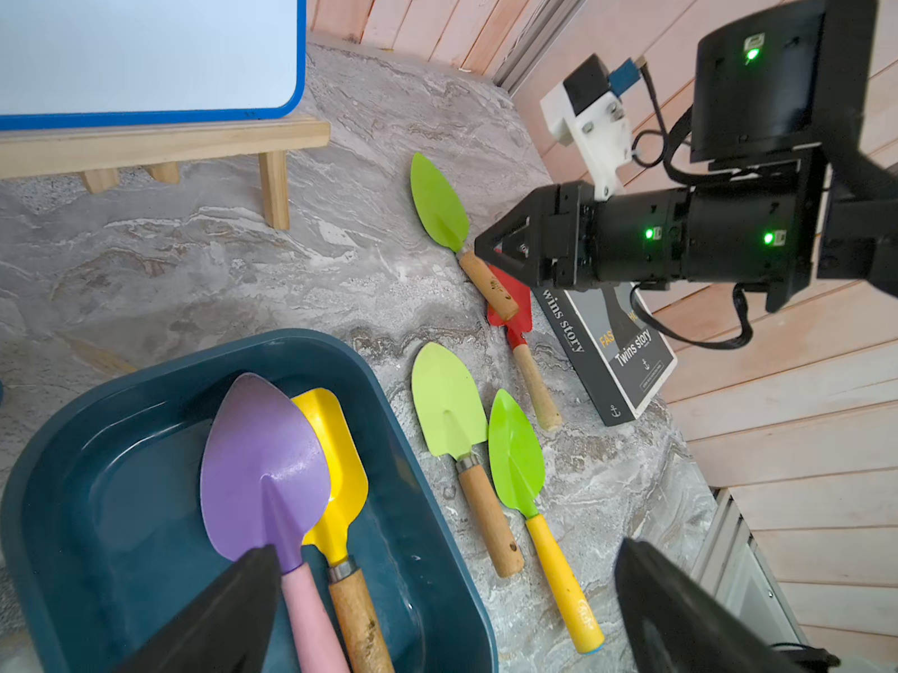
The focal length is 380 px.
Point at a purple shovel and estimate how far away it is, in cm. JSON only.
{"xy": [265, 478], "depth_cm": 22.9}
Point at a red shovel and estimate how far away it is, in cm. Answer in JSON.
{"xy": [519, 323], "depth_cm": 44.0}
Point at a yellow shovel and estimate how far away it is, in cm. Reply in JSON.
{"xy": [358, 622], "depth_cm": 22.6}
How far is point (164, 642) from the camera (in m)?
0.06
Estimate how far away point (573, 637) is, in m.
0.31
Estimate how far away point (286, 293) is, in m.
0.29
